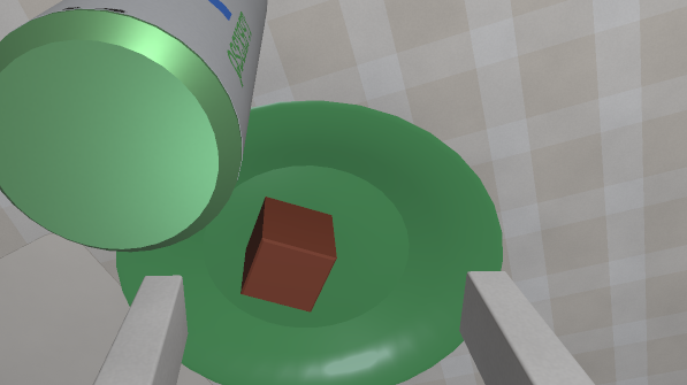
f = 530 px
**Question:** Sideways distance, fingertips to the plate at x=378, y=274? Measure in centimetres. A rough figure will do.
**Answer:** My estimate is 4 cm to the right.

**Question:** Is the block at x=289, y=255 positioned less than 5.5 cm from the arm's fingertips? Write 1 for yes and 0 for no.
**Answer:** 0

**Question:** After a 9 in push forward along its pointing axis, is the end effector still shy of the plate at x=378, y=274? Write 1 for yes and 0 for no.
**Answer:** 0

